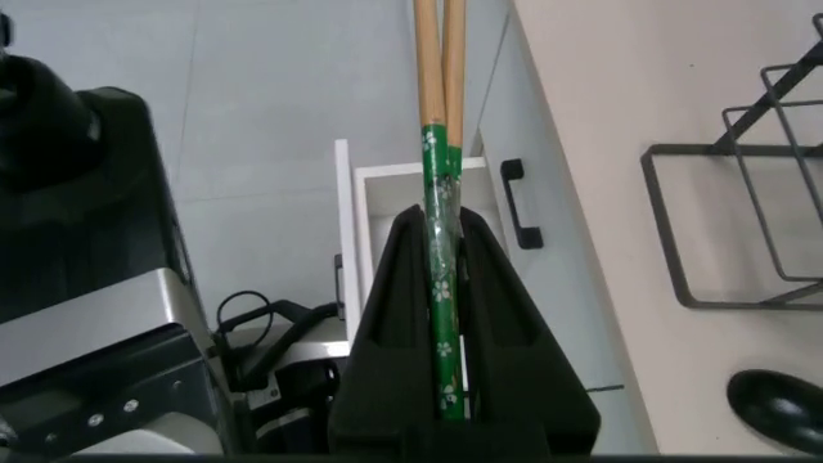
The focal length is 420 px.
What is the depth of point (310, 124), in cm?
116.4
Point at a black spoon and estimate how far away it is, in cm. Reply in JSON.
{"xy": [778, 405], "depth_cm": 20.2}
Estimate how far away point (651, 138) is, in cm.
27.2
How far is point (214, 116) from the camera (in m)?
1.224
